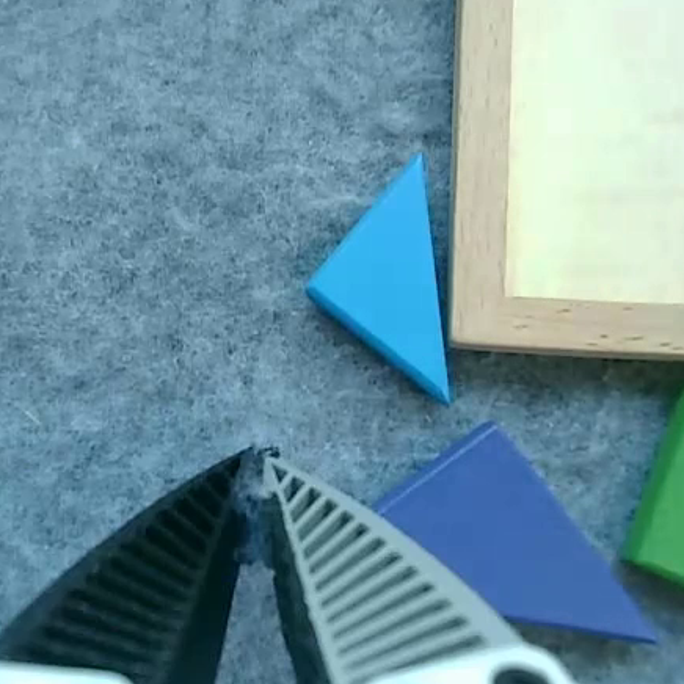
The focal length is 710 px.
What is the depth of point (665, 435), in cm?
12.7
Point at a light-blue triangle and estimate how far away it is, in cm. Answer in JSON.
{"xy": [375, 284], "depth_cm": 12.7}
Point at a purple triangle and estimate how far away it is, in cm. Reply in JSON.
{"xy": [479, 509], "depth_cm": 12.0}
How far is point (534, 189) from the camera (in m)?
0.134
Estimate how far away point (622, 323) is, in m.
0.125
